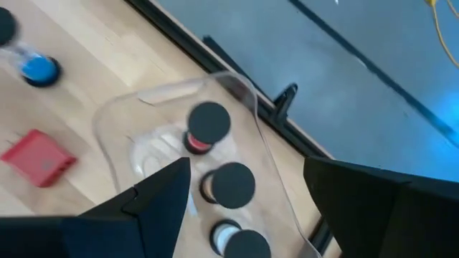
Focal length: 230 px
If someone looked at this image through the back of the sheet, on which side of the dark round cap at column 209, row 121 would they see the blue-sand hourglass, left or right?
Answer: right
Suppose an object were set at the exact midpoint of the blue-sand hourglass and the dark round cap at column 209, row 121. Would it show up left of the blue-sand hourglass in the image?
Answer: no
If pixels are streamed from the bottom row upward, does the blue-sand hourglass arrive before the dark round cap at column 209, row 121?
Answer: no
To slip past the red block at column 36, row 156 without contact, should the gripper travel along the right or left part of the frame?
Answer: right
